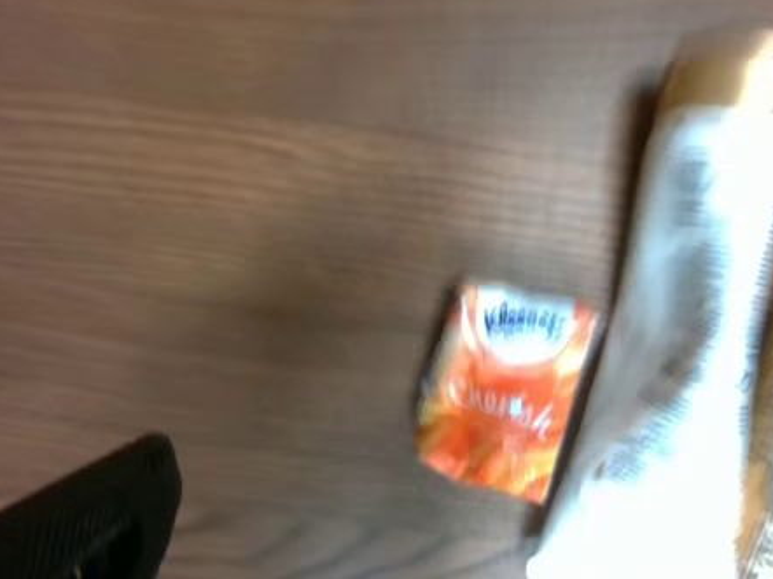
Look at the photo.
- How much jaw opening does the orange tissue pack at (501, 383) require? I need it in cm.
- around 5.1 centimetres
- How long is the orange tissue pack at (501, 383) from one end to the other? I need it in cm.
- around 7.3 centimetres
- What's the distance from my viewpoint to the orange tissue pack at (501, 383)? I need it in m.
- around 0.200 metres
